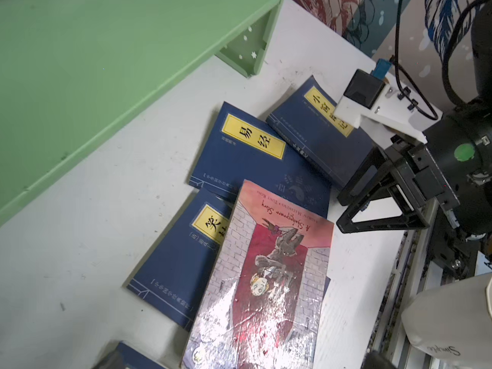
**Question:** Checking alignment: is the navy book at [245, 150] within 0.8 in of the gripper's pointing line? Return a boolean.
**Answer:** True

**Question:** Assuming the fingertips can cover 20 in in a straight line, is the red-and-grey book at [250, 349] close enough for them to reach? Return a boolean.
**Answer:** True

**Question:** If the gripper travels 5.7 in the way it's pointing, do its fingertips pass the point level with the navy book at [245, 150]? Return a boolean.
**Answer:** False

